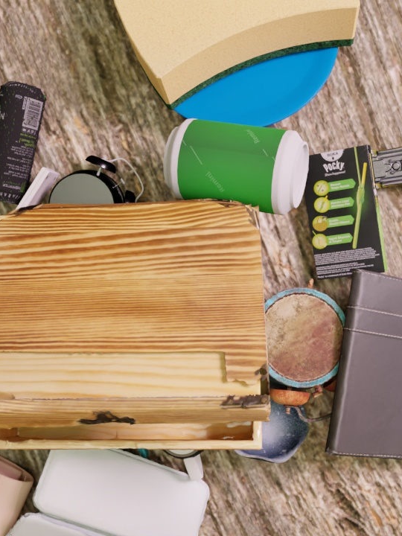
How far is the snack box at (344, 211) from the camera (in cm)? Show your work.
Opposite edges: (332, 151), (348, 277)
Actual size ≈ 15.0 cm
Apparent size = √((348 − 332)² + (277 − 151)²) = 127 px
Focal length ≈ 680 px
Distance = focal length × actual size ÷ apparent size = 680 × 15.0 ÷ 127 = 80.3 cm
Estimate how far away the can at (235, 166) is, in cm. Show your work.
Opposite edges: (163, 158), (308, 174)
Actual size ≈ 15.4 cm
Apparent size = √((308 − 163)² + (174 − 158)²) = 146 px
Distance = focal length × actual size ÷ apparent size = 680 × 15.4 ÷ 146 = 71.7 cm
